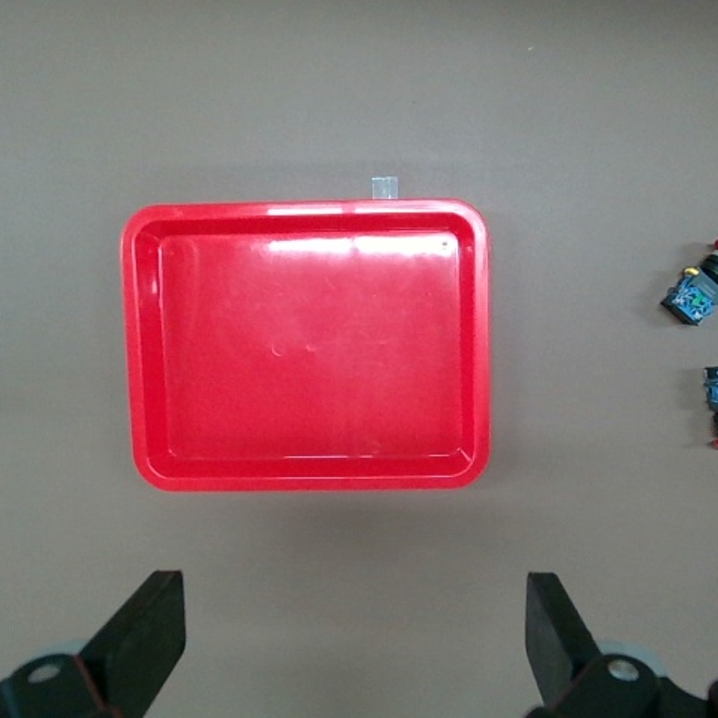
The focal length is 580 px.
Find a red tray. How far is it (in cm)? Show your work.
Pixel: (307, 346)
Edge pixels: (128, 346), (490, 343)
Size in the image = sqrt((490 - 128)^2 + (346 - 343)^2) = 362 px
True size ≈ 33.0 cm
Distance = focal length * true size / size in the image = 580 * 33.0 / 362 = 52.9 cm
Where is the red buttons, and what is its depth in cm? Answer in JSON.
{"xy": [706, 286], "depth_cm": 52.0}
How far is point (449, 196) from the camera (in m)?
0.539
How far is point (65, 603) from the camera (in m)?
0.585
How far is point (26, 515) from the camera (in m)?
0.576
